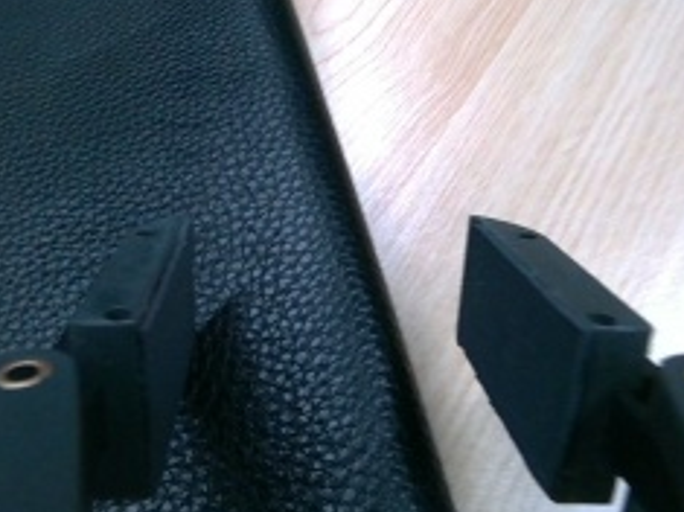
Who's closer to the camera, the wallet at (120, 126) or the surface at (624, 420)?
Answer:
Should be the surface at (624, 420).
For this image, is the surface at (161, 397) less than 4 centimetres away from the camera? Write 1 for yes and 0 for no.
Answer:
0
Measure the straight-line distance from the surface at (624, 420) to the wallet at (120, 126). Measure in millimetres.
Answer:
Estimated: 112 millimetres.
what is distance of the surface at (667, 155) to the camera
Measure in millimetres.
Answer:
Roughly 151 millimetres.
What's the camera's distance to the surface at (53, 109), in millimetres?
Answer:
It's about 139 millimetres away.
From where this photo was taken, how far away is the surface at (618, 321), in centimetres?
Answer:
Close to 7.3 centimetres.
